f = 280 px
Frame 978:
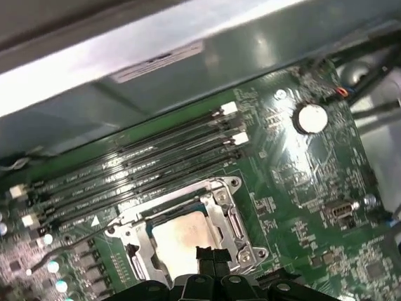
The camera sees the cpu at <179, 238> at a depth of 0.194 m.
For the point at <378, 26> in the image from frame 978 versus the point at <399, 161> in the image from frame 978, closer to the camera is the point at <378, 26> in the image from frame 978.
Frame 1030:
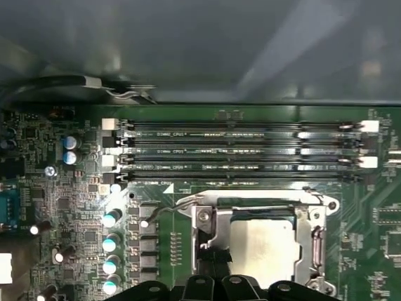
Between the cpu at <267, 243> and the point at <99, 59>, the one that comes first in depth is the point at <99, 59>.
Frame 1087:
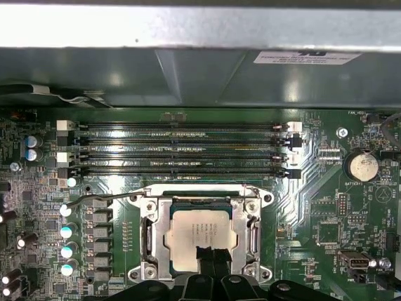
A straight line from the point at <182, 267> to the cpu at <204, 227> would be 0.032 m long.
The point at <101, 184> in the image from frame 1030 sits 0.173 m from the camera.
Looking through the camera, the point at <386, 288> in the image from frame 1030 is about 0.184 m away.
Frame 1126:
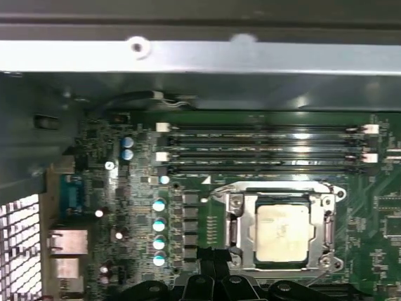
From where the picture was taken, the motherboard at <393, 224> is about 0.222 m away.
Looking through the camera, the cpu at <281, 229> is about 0.210 m away.
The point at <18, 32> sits 0.060 m from the camera.
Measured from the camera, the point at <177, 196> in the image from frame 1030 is 0.177 m away.
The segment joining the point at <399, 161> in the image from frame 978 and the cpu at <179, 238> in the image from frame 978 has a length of 0.182 m.
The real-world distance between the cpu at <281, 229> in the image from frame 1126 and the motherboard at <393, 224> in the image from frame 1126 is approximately 0.094 m.
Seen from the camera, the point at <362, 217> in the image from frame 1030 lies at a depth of 0.181 m.
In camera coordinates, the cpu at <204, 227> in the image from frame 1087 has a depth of 0.192 m.
